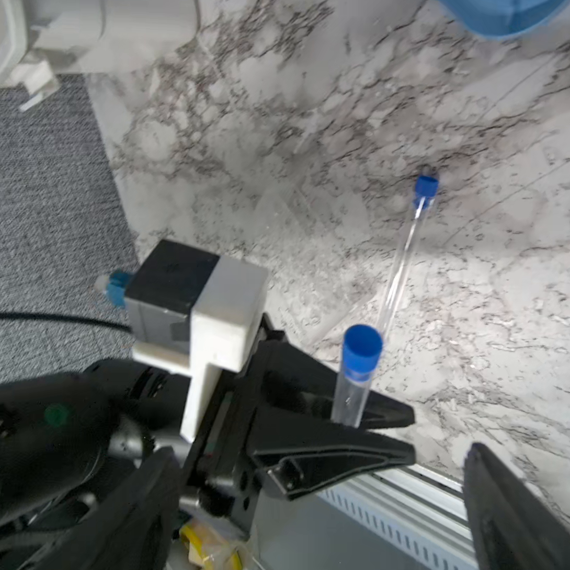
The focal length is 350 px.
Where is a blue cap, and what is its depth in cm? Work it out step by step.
Position in the image: (363, 340)
Endpoints: (343, 347), (381, 351)
Size in pixels = √((381 − 343)² + (351 − 347)²) = 38 px
True size ≈ 1.5 cm
Depth = focal length × true size / size in pixels = 350 × 1.5 / 38 = 13.8 cm
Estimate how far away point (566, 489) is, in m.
0.254
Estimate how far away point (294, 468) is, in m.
0.185
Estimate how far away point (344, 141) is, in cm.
29.6
